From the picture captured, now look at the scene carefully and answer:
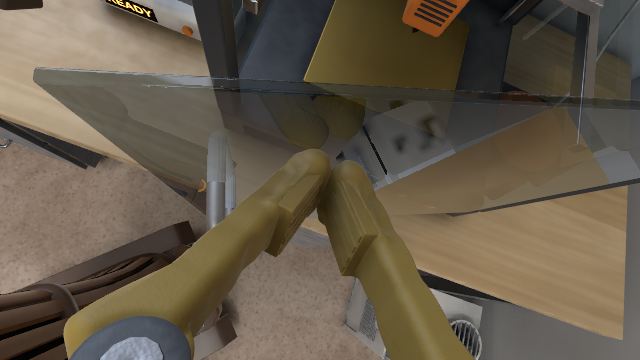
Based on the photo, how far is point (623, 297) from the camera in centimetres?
55.5

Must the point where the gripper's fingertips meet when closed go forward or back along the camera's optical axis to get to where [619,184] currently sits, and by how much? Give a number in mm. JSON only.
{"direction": "forward", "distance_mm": 140}

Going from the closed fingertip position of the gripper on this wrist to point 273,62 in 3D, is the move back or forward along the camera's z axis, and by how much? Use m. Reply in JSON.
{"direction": "forward", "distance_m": 0.303}

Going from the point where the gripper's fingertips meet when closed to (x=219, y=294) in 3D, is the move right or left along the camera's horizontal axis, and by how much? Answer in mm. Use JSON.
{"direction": "left", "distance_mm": 27}

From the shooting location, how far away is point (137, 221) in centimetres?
120.6

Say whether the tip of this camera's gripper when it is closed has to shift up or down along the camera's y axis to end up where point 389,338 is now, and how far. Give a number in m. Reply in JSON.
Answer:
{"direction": "down", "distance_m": 0.044}

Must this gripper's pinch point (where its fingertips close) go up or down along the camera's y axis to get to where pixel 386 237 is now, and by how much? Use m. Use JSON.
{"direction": "down", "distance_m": 0.018}

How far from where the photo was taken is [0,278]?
107.7 centimetres

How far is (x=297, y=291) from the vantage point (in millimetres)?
1265

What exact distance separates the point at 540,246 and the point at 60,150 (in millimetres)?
1311

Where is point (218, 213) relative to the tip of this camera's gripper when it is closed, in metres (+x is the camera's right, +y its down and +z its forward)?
(-0.057, 0.017, 0.031)

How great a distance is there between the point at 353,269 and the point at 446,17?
1.085 feet

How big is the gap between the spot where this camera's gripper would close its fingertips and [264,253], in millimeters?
1199

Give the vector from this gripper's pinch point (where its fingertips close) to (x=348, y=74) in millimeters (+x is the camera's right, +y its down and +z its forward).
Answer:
(39, -152, 306)

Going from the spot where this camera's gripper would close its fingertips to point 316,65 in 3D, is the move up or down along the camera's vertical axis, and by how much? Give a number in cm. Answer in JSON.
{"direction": "up", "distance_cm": 16.2}

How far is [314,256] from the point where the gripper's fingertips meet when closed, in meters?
1.220

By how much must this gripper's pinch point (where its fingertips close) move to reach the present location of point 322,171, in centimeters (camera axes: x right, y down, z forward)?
(-0.1, -0.4, -1.8)

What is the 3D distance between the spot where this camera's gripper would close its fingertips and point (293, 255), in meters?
1.207

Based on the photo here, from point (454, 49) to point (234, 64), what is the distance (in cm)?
35.9

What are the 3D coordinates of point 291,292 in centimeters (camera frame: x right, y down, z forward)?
(-11.6, 45.9, 125.9)
